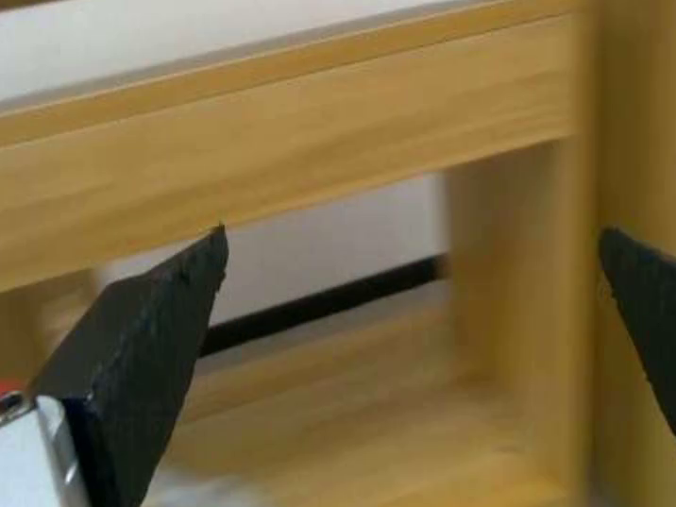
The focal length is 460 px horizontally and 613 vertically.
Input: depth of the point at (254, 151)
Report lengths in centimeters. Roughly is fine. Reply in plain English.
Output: The camera is separated from the point at (254, 151) by 35 centimeters.
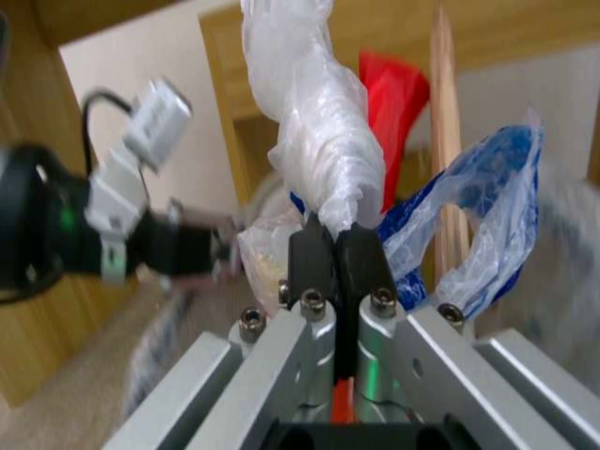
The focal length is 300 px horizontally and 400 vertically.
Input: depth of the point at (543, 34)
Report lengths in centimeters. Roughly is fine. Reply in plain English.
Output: The camera is separated from the point at (543, 34) by 26 centimeters.
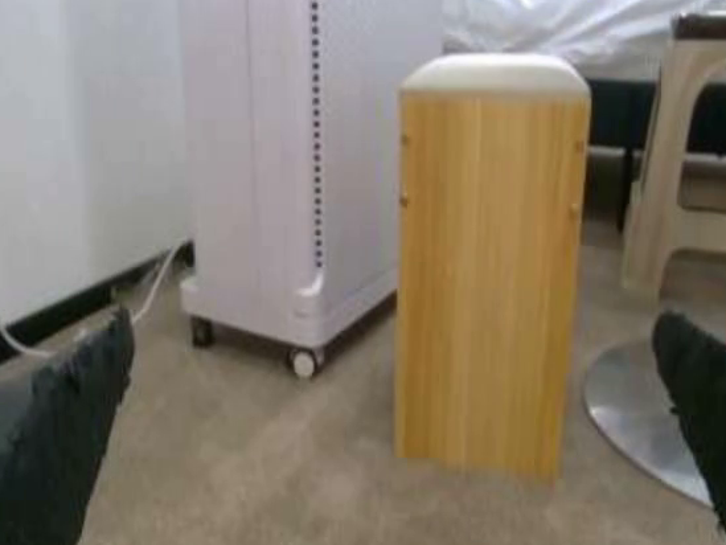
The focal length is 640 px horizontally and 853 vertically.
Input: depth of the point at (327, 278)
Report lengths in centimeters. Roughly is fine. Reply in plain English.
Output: The camera is separated from the point at (327, 278) by 116 centimeters.
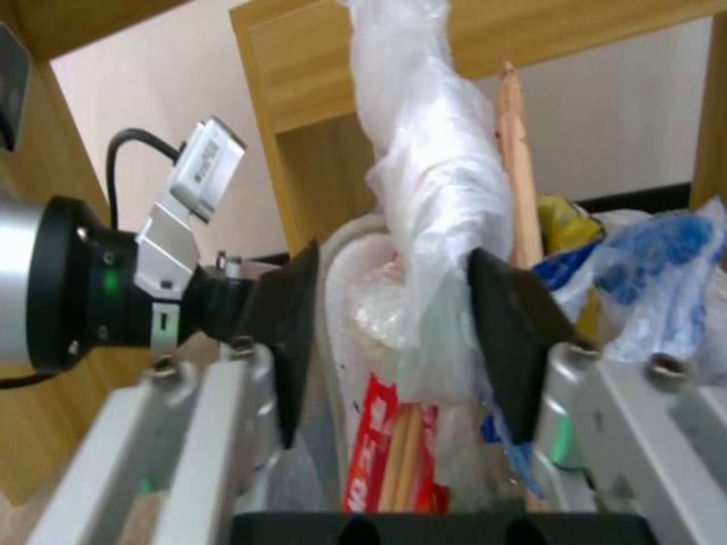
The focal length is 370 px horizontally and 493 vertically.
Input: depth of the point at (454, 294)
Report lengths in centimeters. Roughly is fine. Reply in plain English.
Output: The camera is separated from the point at (454, 294) by 12 centimeters.
